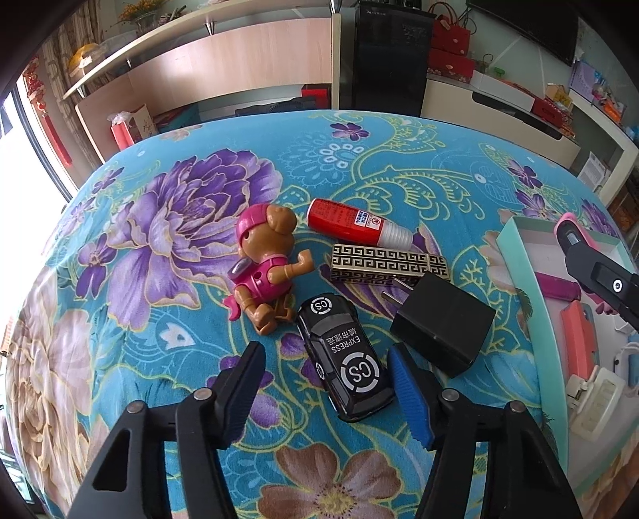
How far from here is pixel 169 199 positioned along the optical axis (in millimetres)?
204

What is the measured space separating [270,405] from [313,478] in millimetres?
47

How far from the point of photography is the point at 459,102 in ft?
2.770

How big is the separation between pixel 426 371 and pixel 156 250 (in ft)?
0.687

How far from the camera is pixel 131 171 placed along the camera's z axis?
244 mm

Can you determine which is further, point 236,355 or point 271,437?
point 236,355

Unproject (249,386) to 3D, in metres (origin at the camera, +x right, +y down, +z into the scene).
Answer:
(-0.029, 0.041, 0.086)

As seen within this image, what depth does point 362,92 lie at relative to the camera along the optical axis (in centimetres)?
88.0

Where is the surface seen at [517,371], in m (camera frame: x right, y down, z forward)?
(0.132, 0.061, 0.120)

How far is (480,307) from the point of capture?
0.392 feet

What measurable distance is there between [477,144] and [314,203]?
0.265 m

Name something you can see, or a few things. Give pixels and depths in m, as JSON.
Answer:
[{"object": "black toy car", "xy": [344, 355], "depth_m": 0.115}]

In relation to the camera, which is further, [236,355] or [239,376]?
[236,355]

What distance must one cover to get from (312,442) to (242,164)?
247mm

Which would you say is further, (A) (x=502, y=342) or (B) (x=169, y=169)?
(B) (x=169, y=169)

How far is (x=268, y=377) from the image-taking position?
0.410ft

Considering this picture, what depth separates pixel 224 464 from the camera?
0.098m

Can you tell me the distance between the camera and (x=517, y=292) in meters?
0.148
